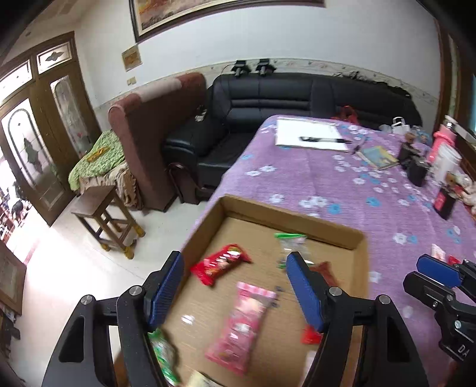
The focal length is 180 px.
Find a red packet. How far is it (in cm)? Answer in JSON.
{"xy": [218, 263], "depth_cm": 19.8}
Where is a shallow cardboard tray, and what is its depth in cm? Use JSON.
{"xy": [361, 255], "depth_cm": 18.0}
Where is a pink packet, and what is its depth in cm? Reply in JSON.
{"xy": [241, 324], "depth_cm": 14.6}
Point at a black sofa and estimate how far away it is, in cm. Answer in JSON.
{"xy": [283, 98], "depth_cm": 115.5}
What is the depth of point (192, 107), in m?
1.345
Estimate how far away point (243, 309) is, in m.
0.157
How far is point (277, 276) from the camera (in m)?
0.197
